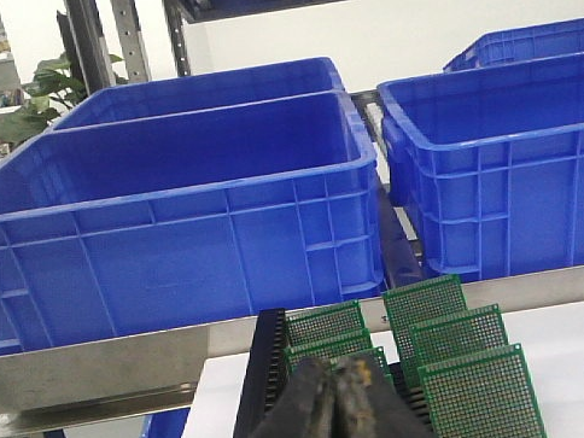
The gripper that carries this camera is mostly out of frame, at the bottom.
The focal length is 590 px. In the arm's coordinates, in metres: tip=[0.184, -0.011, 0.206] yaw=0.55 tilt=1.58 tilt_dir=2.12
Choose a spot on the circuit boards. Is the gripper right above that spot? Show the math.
Circuit boards: pixel (483, 409)
Spot straight below the gripper: below the picture
Offset right in the picture ≈ 0.064 m
Offset up in the picture ≈ 0.188 m
Picture right, in the arm's axes = (cos(yaw), sin(yaw)) = (cos(0.55), sin(0.55)) = (0.853, 0.523)
Picture up, in the arm's axes = (-sin(yaw), cos(yaw)) = (-0.523, 0.853)
Move = offset right · picture right + offset up · picture up = 0.064 · (0.853, 0.523) + 0.188 · (-0.523, 0.853) = (-0.044, 0.194) m
New position = tip + move = (0.184, -0.011) + (-0.044, 0.194) = (0.140, 0.183) m
Distance to move = √((-0.044)² + 0.194²) = 0.199 m
Lined up (within 0.02 m)? 0.199 ≥ 0.02, so no
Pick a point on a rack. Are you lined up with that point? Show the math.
Rack: pixel (266, 362)
Spot straight below the gripper: below the picture
Offset right in the picture ≈ -0.064 m
Offset up in the picture ≈ 0.259 m
Picture right, in the arm's axes = (cos(yaw), sin(yaw)) = (cos(0.55), sin(0.55)) = (0.853, 0.523)
Picture up, in the arm's axes = (-sin(yaw), cos(yaw)) = (-0.523, 0.853)
Move = offset right · picture right + offset up · picture up = -0.064 · (0.853, 0.523) + 0.259 · (-0.523, 0.853) = (-0.190, 0.187) m
New position = tip + move = (0.184, -0.011) + (-0.190, 0.187) = (-0.006, 0.176) m
Distance to move = √((-0.190)² + 0.187²) = 0.267 m
Lined up (within 0.02 m)? 0.267 ≥ 0.02, so no
